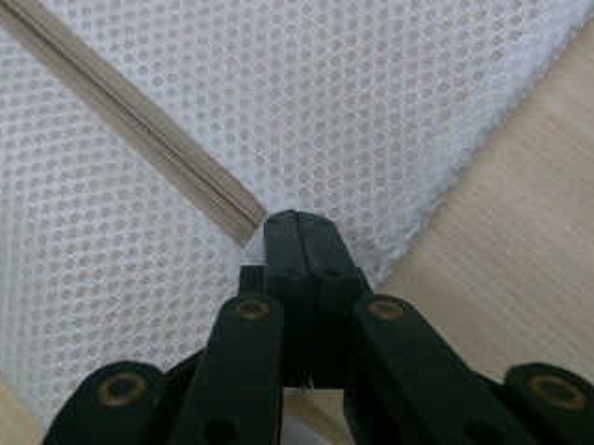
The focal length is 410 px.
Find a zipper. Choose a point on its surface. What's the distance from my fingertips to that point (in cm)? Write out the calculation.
Where the fingertips would meet: at (293, 245), depth ≈ 11.2 cm
Zipper: at (116, 99), depth ≈ 12.3 cm
Ahead = object depth - fingertip depth = 12.3 - 11.2 = 1.1 cm
Right of the fingertips ≈ -5.3 cm
Down from the fingertips ≈ -4.4 cm
Distance = sqrt(ahead^2 + right^2 + down^2) = sqrt(1.1^2 + (-5.3)^2 + (-4.4)^2) = 7.0 cm
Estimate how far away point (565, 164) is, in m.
0.105
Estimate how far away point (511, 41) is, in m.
0.108
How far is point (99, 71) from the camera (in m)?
0.125
